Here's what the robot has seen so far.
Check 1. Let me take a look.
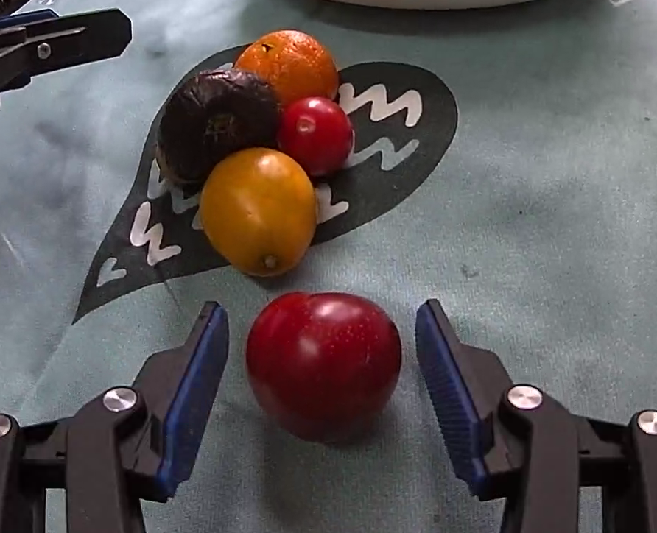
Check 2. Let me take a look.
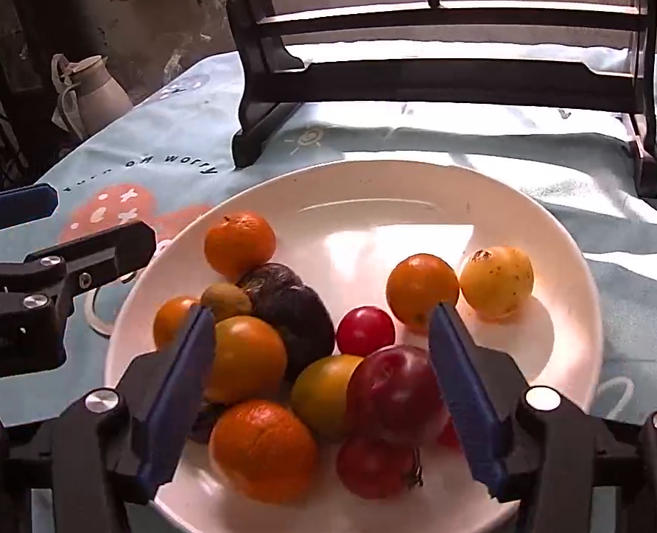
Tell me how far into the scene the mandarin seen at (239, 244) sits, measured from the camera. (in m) I'd estimate 0.27 m.
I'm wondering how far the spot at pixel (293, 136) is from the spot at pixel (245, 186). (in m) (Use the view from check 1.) The distance is about 0.03 m.
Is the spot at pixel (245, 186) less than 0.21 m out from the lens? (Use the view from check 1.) Yep.
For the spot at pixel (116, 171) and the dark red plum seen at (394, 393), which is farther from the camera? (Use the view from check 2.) The spot at pixel (116, 171) is further away.
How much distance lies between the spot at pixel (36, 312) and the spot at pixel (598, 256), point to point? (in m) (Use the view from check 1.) Around 0.21 m, point to point.
